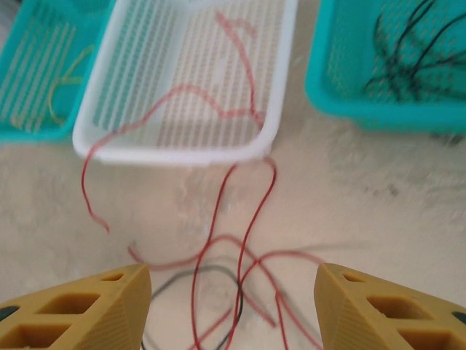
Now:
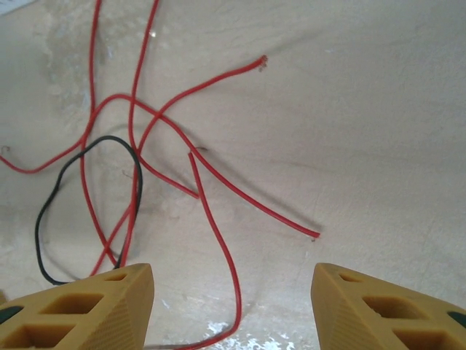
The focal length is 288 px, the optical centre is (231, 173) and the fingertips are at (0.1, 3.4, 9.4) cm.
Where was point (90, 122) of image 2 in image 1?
[205, 247]
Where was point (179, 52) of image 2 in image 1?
[278, 225]
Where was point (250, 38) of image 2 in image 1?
[326, 233]
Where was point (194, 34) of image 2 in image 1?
[290, 218]
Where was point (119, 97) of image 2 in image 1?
[229, 238]
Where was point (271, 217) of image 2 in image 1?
out of view
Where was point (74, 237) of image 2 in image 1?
[171, 324]
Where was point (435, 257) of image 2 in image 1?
out of view
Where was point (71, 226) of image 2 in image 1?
[172, 316]
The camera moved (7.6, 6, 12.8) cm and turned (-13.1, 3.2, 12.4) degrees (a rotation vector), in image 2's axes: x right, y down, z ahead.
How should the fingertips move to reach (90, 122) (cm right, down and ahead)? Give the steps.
Match in image 1: (205, 247)
Lens distortion: small
With the camera's turn undone = (205, 247) rotated by (13.1, -3.2, -12.4) degrees = (199, 186)
Parallax in x = 199 - 90 = 109 px
Pixels from centre = 199 - 231 = -32 px
Depth = (focal length * move right - pixels from centre * move ahead) / parallax = (288 * 7.6 - (-32) * 12.8) / 109 = (2188.8 - (-409.6)) / 109 = 2598.4 / 109 = 23.8 cm
Right of the camera = (x - centre x) * depth / focal length = (90 - 231) * 23.8 / 288 = -11.7 cm
Down from the camera = (y - centre y) * depth / focal length = (122 - 173) * 23.8 / 288 = -4.2 cm
From the fingertips = (right, down, depth) - fingertips = (-11.7, -4.2, 23.8) - (0.1, 3.4, 9.4) = (-11.8, -7.6, 14.4) cm
Is that point where the fingertips would close? no
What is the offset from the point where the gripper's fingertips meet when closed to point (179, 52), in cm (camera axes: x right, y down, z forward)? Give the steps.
Match in image 1: (278, 225)
Lens distortion: small
With the camera's turn undone = (278, 225) rotated by (13.1, -3.2, -12.4) degrees = (264, 150)
Parallax in y = 150 - 52 = 98 px
Pixels from centre = 150 - 173 = -23 px
Depth = (focal length * move down - pixels from centre * move ahead) / parallax = (288 * 6 - (-23) * 12.8) / 98 = (1728 - (-294.4)) / 98 = 2022.4 / 98 = 20.6 cm
Right of the camera = (x - centre x) * depth / focal length = (179 - 231) * 20.6 / 288 = -3.7 cm
Down from the camera = (y - centre y) * depth / focal length = (52 - 173) * 20.6 / 288 = -8.7 cm
From the fingertips = (right, down, depth) - fingertips = (-3.7, -8.7, 20.6) - (0.1, 3.4, 9.4) = (-3.8, -12.1, 11.2) cm
Is that point where the fingertips would close? no
